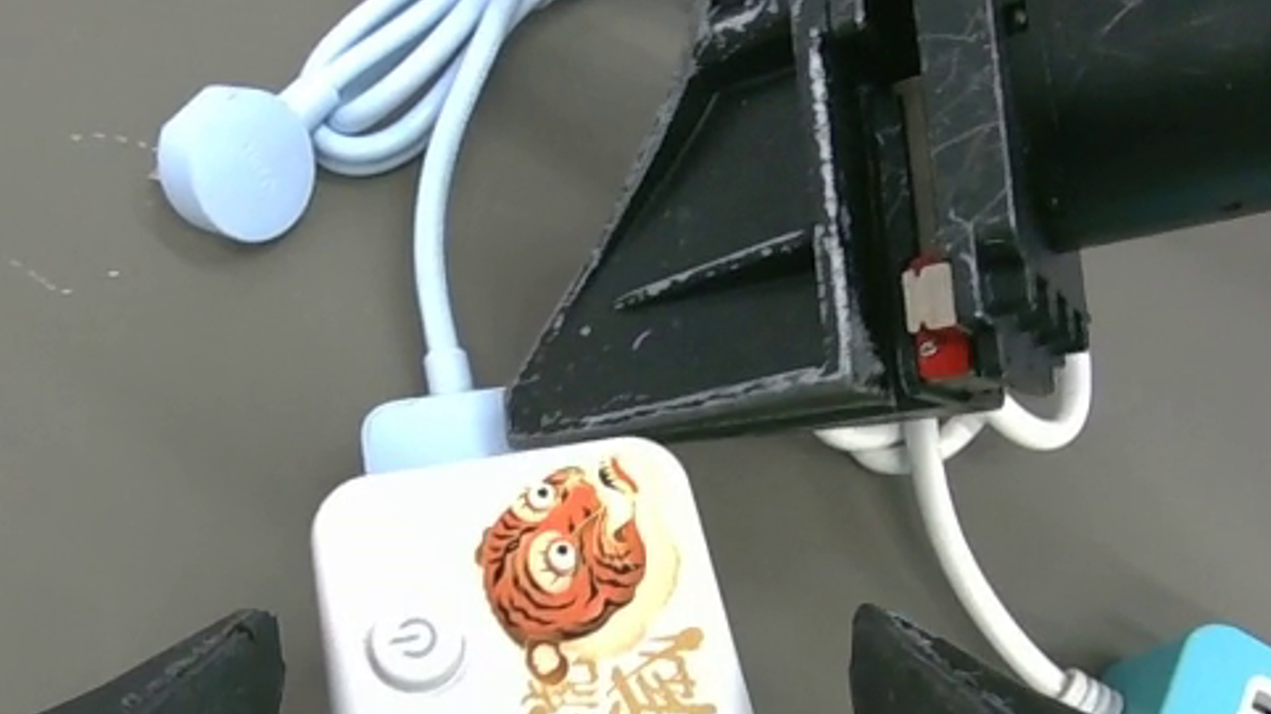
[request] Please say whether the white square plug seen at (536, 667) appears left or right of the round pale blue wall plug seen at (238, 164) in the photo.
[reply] Right.
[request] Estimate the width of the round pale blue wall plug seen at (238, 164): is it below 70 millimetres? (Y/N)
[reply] Y.
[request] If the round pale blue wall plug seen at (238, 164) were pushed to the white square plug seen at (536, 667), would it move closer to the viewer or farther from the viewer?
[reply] Closer.
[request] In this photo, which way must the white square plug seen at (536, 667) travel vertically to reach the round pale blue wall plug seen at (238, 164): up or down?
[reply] Up.
